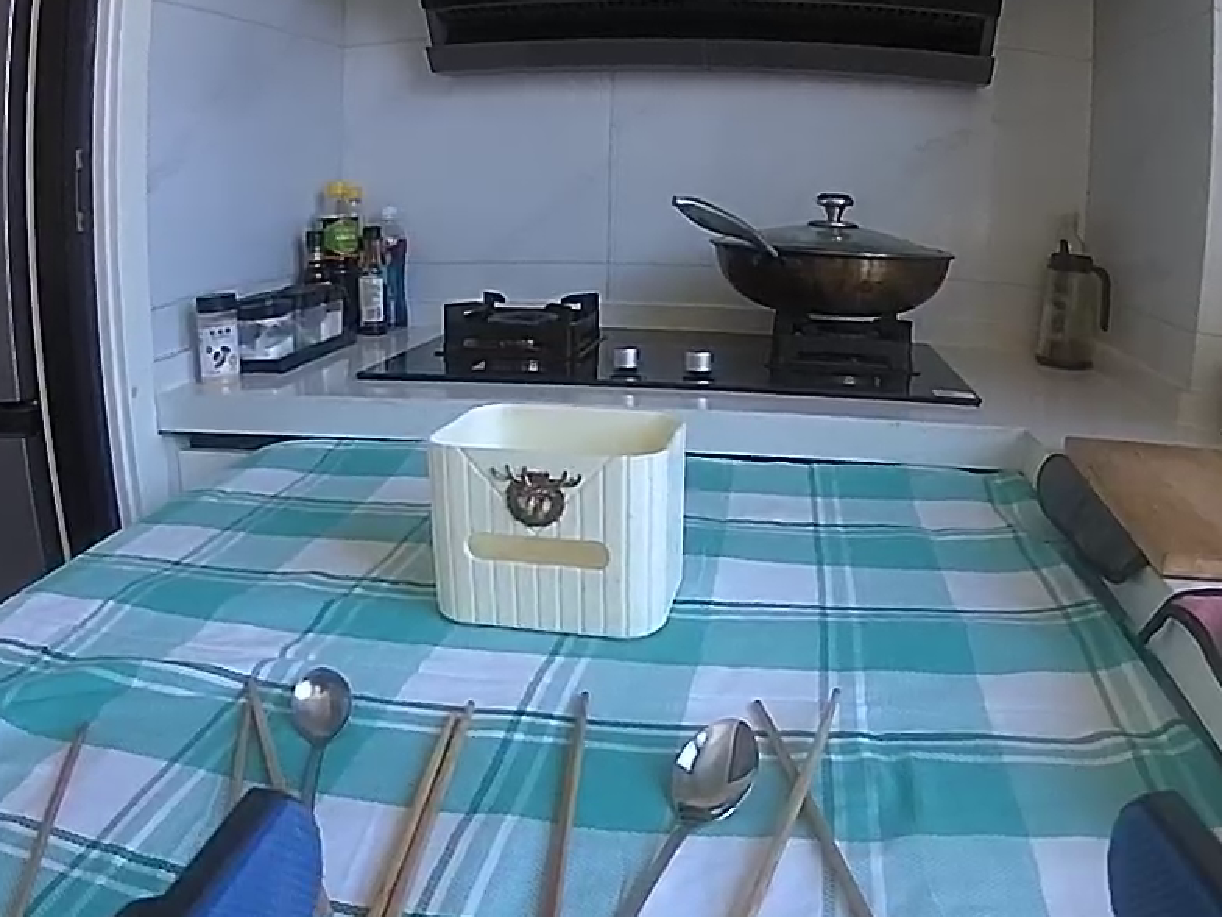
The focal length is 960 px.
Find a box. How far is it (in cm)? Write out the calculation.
Pixel: (557, 510)
Opposite edges: (431, 516), (681, 523)
Apparent span = sqrt((681 - 431)^2 + (523 - 516)^2) = 250 px
Physical span: about 16.3 cm
Distance from the camera = focal length * physical span / apparent span = 960 * 16.3 / 250 = 62.6 cm
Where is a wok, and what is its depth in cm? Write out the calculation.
Pixel: (825, 264)
Opposite edges: (716, 255), (950, 255)
Apparent span = 950 - 716 = 234 px
Physical span: about 29.4 cm
Distance from the camera = focal length * physical span / apparent span = 960 * 29.4 / 234 = 120.6 cm
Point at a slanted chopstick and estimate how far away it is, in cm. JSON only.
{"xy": [800, 778], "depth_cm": 46.0}
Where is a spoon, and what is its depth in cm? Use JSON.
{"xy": [713, 771], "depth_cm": 45.4}
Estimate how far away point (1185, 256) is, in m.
1.028
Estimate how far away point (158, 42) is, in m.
0.915
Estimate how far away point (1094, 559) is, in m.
0.665
